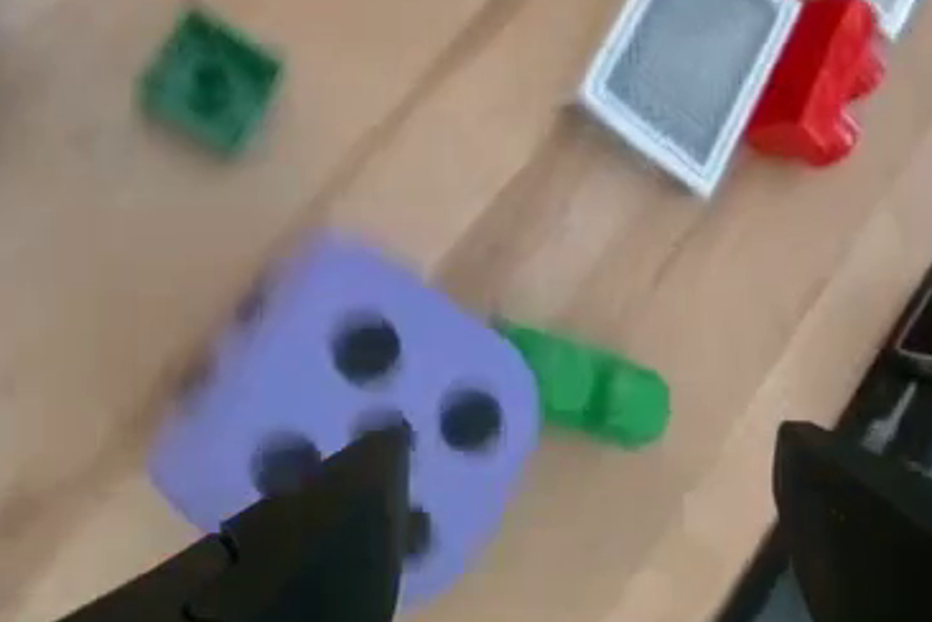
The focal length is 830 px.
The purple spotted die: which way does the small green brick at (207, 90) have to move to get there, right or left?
right
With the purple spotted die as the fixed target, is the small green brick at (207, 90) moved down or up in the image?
down
